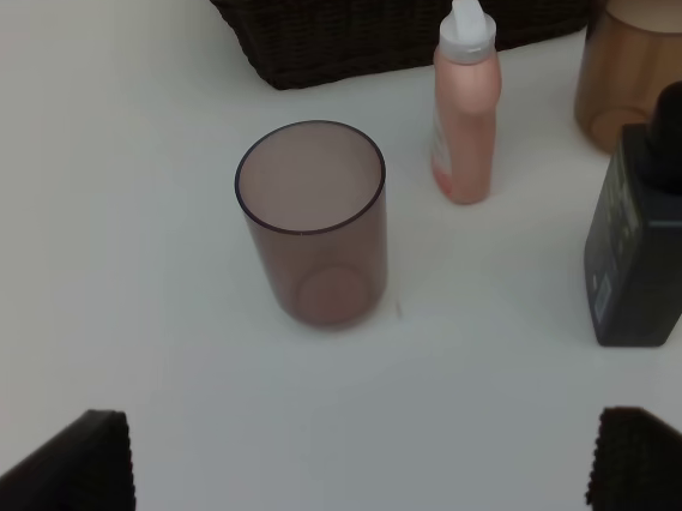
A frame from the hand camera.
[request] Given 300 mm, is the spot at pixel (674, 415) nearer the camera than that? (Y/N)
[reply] N
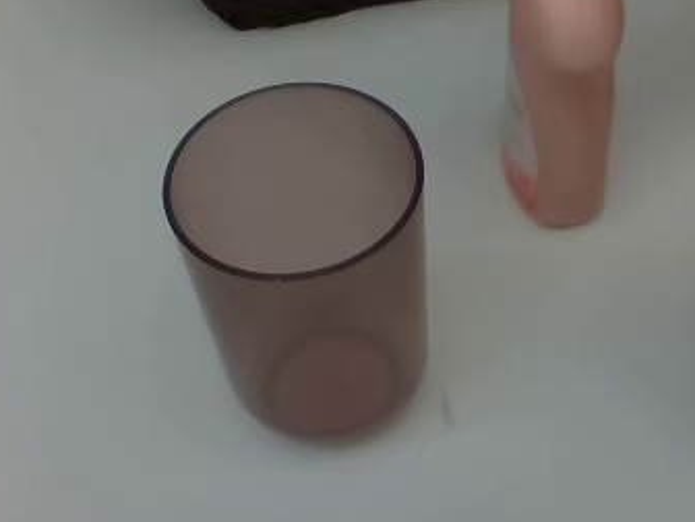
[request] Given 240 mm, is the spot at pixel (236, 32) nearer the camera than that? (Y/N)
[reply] N
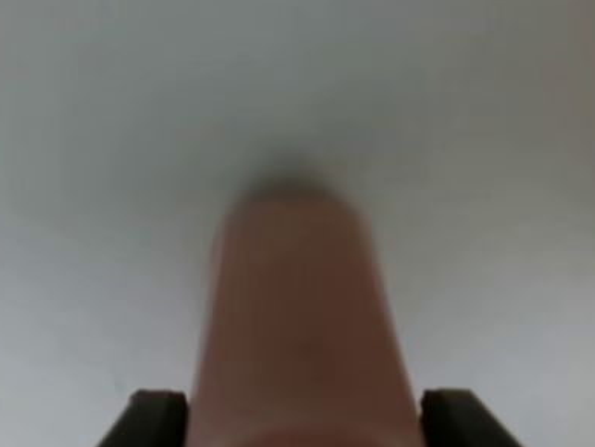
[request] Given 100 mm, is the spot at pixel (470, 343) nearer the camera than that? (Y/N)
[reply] N
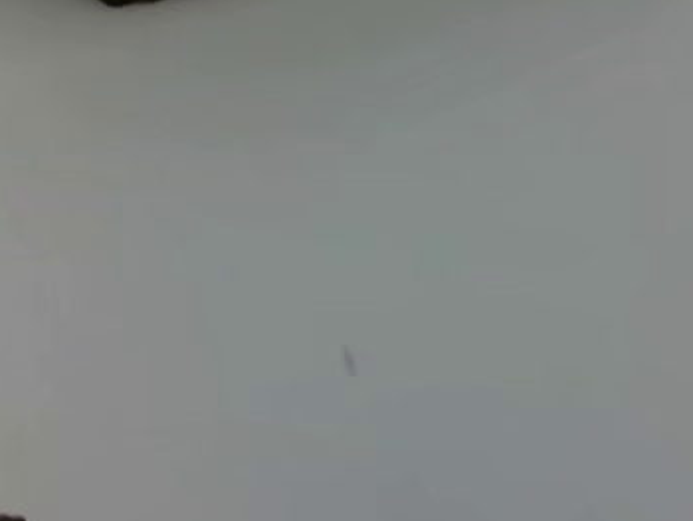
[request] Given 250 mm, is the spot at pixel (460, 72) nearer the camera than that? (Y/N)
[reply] N
